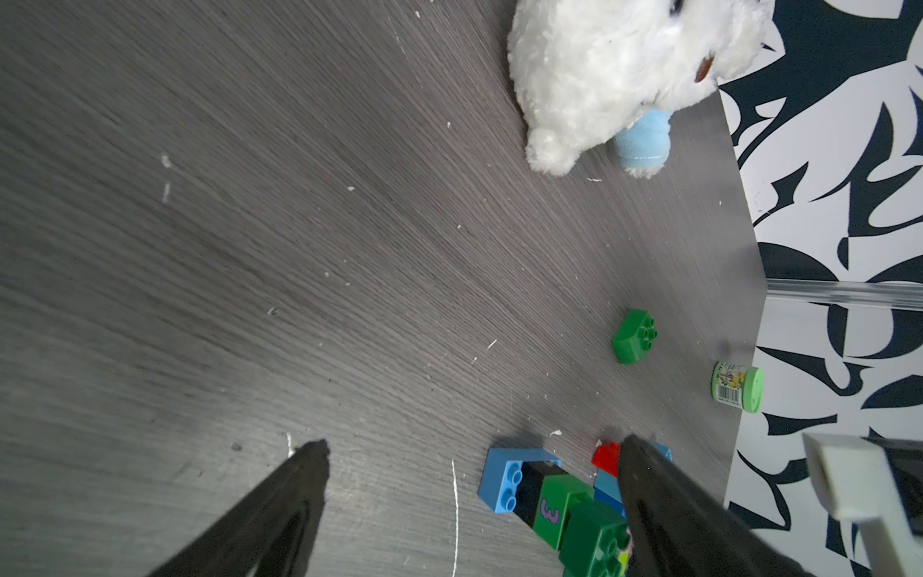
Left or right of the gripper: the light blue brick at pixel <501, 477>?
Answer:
right
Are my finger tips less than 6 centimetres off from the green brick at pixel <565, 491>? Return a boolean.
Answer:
false
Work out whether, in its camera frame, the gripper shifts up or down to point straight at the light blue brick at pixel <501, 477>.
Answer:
down
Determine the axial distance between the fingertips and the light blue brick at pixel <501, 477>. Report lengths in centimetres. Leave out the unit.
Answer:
7.4
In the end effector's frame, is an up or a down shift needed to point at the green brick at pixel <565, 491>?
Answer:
down
